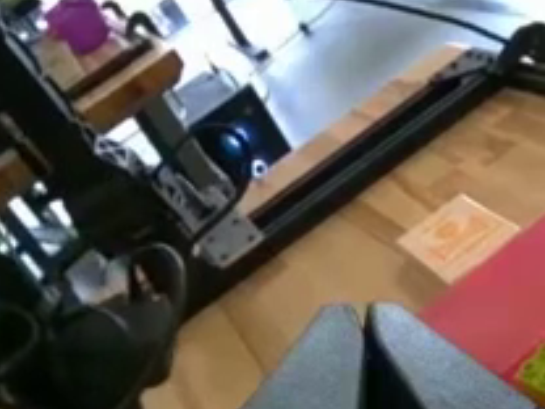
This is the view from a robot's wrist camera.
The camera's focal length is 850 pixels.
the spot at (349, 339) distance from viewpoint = 3.7 inches
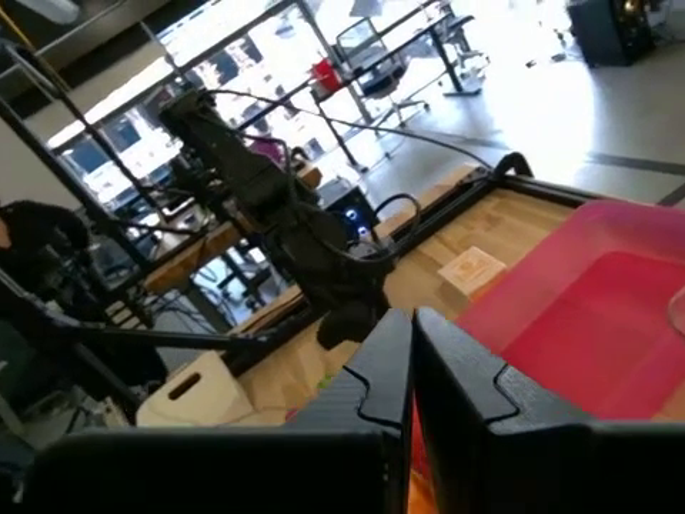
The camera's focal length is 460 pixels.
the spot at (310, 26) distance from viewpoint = 162.2 inches
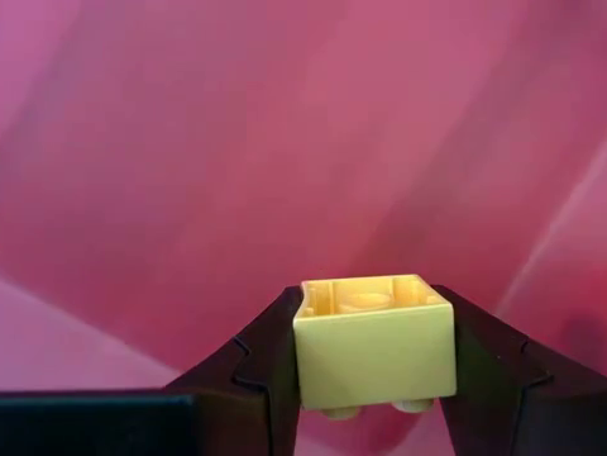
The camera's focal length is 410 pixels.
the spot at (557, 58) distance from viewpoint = 4.5 inches
